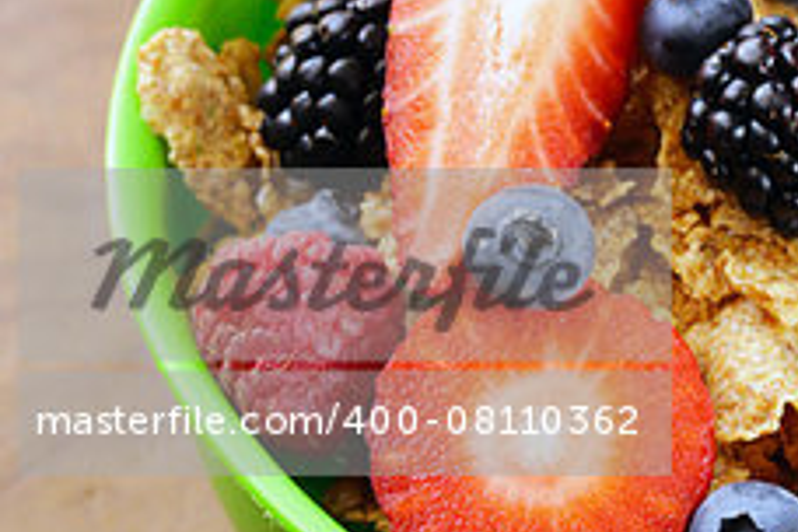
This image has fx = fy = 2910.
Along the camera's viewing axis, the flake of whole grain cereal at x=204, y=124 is 11.8 in out.
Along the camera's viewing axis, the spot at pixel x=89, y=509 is 12.9 in out.
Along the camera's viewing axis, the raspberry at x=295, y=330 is 11.1 in out.
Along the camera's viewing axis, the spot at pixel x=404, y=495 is 10.8 in out.
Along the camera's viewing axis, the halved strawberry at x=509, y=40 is 11.4 in out.
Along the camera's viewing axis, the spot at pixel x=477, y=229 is 10.9 in out.
